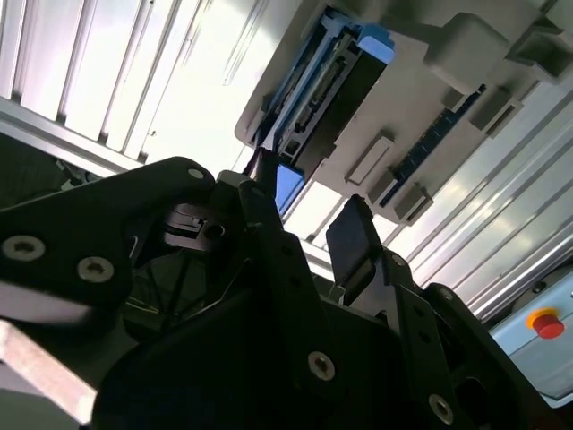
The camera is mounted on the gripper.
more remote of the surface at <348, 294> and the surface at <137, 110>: surface at <137, 110>
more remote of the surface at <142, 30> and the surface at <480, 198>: surface at <480, 198>
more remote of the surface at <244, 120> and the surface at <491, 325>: surface at <491, 325>
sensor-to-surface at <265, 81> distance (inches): 12.3
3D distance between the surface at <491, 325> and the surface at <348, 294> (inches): 17.7
